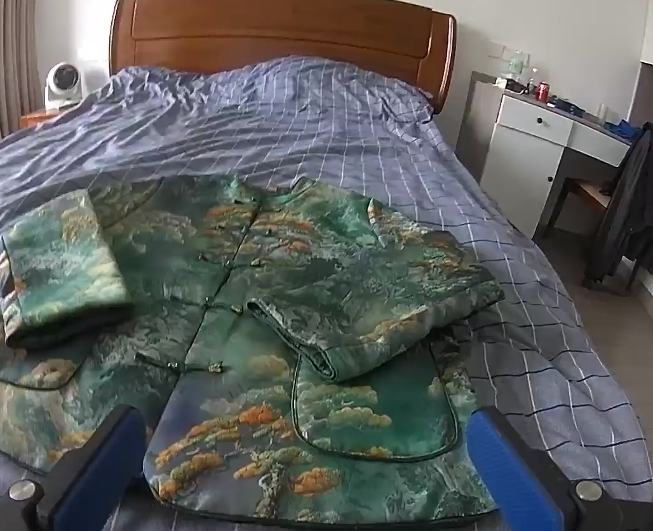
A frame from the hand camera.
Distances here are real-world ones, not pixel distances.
the point at (x=155, y=60) distance from the point at (x=588, y=72) = 2.44m
the point at (x=345, y=411) distance from the point at (x=512, y=325) = 0.29m
the point at (x=615, y=277) distance from the point at (x=458, y=267) = 1.95m
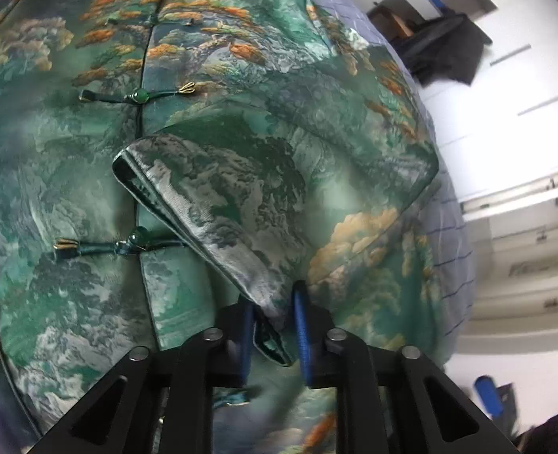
the point at (x=168, y=46) distance from the point at (x=465, y=113) = 1.99m
the point at (x=315, y=32) distance from the point at (x=372, y=197) = 0.22m
the point at (x=448, y=138) distance from the point at (x=149, y=129) = 2.02m
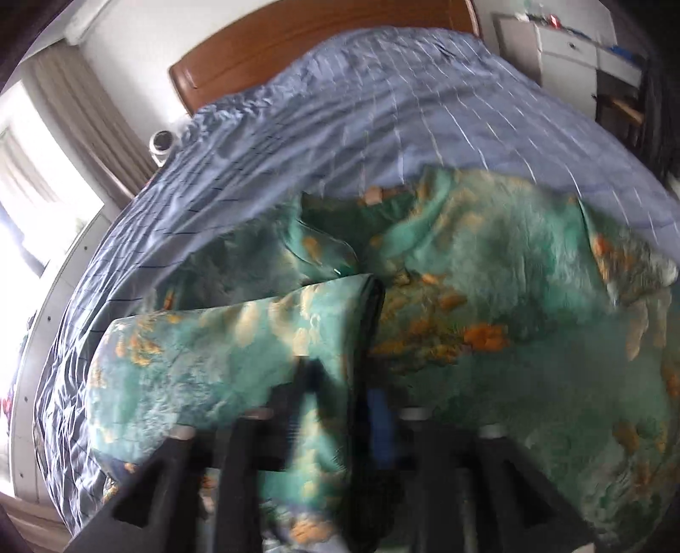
the point at (x=335, y=184) distance from the point at (x=170, y=203) = 0.45m
the point at (x=264, y=436) distance from the point at (x=357, y=346) = 0.05m
the point at (x=362, y=258) distance from the point at (x=168, y=415) = 0.18m
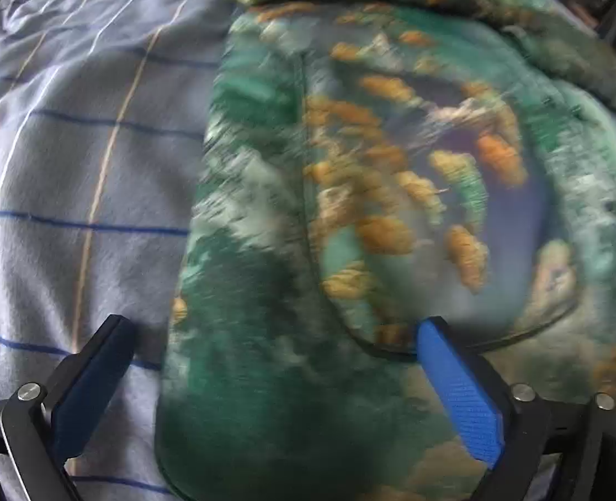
the point at (x=83, y=332) distance from the point at (x=470, y=72) = 0.24m
the point at (x=157, y=99) distance from the point at (x=318, y=415) = 0.15m
the point at (x=201, y=259) distance from the point at (x=519, y=216) = 0.13m
